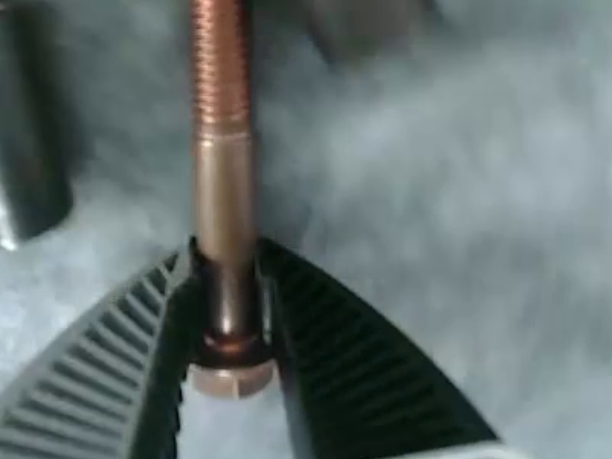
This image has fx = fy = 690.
[request] What depth does the camera see the copper-coloured bolt at (x=219, y=105) at? Give it in mm. Just the number.
[reply] 99
[request] Does the surface at (x=125, y=340) appear closer to the camera than the surface at (x=441, y=349) in this picture? Yes or no?
[reply] yes
[request] camera to the surface at (x=135, y=52) distance pls
Give it in mm. Just the number.
[reply] 99
[request] For this image, determine the depth of the surface at (x=237, y=229). Give it in mm. Just the number.
[reply] 108
[request] Compute the depth of the surface at (x=179, y=35) in camera coordinates. Give it in mm. Just the number.
[reply] 98
